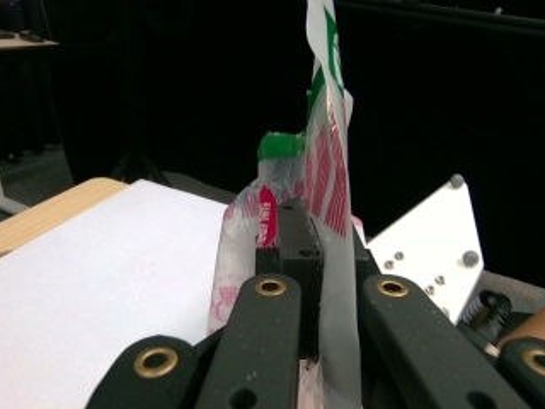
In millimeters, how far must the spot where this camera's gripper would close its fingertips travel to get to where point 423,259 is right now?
86

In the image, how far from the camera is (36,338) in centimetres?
35.9

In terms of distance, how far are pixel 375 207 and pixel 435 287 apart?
129.1 centimetres

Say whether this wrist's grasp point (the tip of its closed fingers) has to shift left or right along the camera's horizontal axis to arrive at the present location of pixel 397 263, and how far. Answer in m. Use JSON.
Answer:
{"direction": "right", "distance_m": 0.048}

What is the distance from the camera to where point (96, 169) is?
1.66 metres

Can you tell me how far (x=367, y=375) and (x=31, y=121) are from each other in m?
2.61

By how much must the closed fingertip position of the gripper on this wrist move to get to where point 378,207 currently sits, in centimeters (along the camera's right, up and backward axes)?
(39.6, -0.2, -129.2)

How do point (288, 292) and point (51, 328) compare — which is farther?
point (51, 328)

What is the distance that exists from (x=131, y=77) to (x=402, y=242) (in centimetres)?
162.7

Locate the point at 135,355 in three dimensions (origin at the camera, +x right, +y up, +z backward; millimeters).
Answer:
(-21, -23, -57)

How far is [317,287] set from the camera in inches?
3.34

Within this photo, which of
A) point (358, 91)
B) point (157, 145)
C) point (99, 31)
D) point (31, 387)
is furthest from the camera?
point (157, 145)

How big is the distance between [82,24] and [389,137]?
4.117 feet

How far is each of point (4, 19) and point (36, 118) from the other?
54.9cm

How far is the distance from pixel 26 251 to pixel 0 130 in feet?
6.67

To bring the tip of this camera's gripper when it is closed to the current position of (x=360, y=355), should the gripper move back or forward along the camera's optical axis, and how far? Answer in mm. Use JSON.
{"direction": "back", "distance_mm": 43}

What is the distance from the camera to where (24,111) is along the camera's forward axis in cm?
213.2

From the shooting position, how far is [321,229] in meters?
0.09

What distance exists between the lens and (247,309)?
6.5cm

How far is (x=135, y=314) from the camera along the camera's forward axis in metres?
0.40

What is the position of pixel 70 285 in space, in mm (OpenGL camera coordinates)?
(-231, -93, -424)

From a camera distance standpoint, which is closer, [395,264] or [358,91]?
[395,264]

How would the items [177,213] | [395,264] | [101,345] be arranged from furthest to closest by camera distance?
[177,213] → [101,345] → [395,264]

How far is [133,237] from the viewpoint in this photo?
0.51 m

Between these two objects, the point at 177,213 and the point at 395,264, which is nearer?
the point at 395,264

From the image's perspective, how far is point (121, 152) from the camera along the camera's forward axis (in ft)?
5.58

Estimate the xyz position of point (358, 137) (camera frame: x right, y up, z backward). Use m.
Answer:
(0.306, 0.239, -1.309)
